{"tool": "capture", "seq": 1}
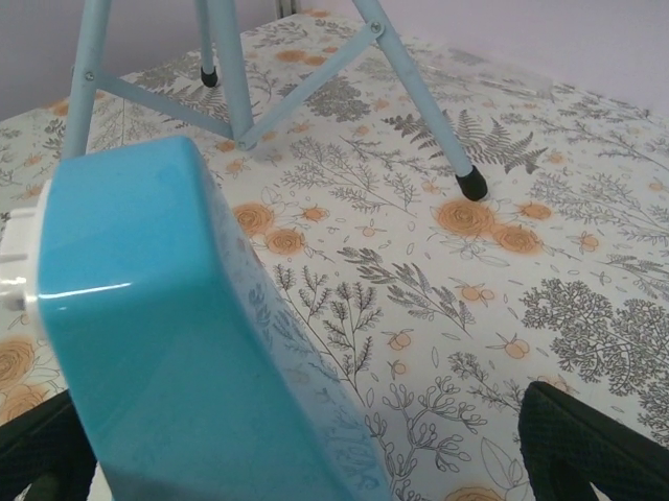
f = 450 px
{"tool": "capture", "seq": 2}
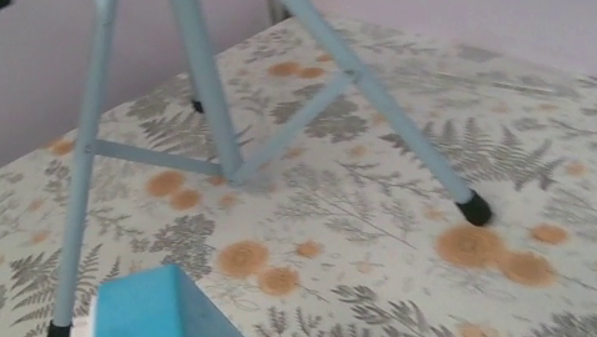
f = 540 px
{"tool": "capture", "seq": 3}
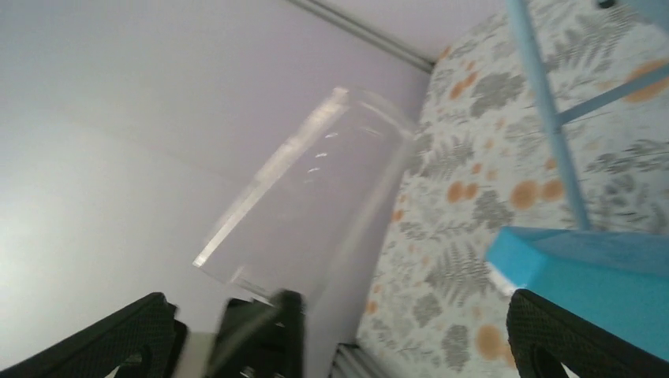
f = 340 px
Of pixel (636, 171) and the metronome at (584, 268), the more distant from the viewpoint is pixel (636, 171).
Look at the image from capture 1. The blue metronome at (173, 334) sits 6 cm from the camera.
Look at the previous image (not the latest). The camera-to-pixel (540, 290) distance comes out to 37 cm.
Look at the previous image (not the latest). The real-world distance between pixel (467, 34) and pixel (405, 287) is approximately 37 cm.
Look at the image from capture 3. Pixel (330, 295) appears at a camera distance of 78 cm.
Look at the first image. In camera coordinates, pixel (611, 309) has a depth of 30 cm.
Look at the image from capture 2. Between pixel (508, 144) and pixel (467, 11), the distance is 21 cm.
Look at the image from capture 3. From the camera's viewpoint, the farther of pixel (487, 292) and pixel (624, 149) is pixel (487, 292).
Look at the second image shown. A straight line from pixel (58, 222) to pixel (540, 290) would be 42 cm long.
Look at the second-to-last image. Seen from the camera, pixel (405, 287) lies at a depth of 38 cm.
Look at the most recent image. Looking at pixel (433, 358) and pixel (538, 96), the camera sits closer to pixel (538, 96).
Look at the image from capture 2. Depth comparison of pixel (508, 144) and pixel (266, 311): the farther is pixel (508, 144).
